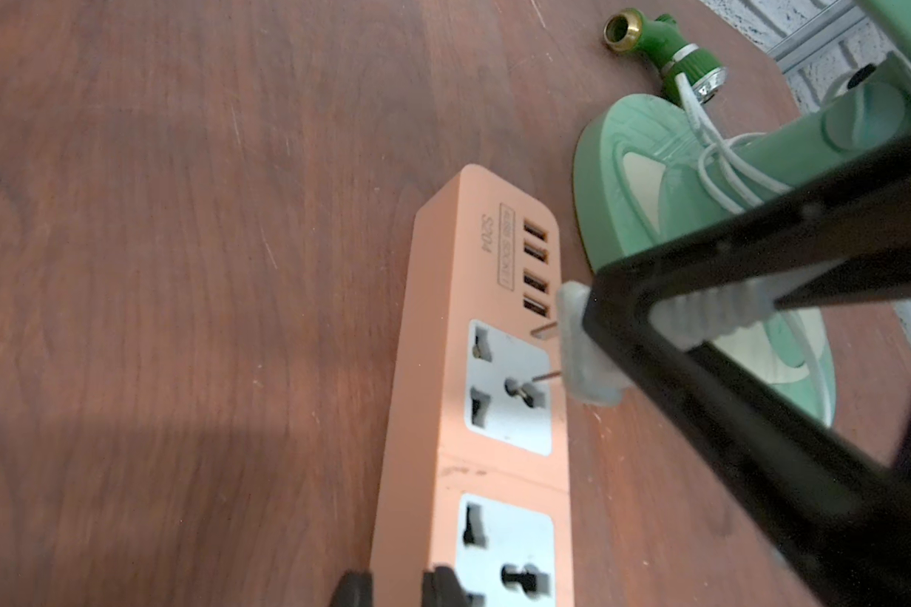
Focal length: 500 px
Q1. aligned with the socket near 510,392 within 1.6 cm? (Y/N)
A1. N

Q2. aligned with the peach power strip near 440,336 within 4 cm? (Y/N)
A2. Y

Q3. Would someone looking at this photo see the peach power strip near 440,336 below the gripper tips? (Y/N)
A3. N

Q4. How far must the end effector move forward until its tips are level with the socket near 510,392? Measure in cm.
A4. 5.9 cm

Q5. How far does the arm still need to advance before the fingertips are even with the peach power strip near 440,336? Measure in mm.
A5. 63 mm

